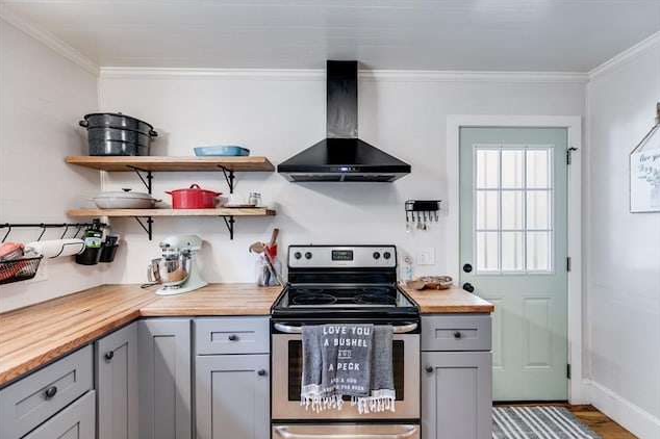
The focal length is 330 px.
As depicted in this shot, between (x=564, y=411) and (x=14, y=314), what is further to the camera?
(x=564, y=411)

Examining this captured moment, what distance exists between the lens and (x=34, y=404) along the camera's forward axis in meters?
1.09

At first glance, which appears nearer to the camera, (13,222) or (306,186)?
(13,222)

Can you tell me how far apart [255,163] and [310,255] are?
0.71m

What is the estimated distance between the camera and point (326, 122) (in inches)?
88.5

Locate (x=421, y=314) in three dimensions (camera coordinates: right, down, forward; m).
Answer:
(0.47, 0.49, 1.71)

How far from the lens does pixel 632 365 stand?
204 cm

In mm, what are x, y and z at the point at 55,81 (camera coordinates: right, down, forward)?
(-1598, -803, 1928)

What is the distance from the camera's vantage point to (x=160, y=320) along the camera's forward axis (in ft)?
5.45

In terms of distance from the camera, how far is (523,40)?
1.91m

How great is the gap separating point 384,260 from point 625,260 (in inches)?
58.7

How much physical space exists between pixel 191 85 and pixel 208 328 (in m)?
1.67

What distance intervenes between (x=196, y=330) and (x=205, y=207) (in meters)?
0.79

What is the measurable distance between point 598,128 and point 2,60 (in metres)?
3.53

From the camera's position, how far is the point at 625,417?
2073 mm

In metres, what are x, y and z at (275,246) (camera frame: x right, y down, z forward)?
(-0.38, 0.18, 2.31)

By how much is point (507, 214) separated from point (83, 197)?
2879 millimetres

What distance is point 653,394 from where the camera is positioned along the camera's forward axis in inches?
75.5

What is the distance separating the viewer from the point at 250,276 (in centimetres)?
235

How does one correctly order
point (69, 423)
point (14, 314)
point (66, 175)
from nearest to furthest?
point (69, 423) < point (14, 314) < point (66, 175)

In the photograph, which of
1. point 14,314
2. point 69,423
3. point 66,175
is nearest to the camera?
point 69,423

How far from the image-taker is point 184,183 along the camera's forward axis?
91.3 inches

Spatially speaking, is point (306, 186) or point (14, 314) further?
point (306, 186)
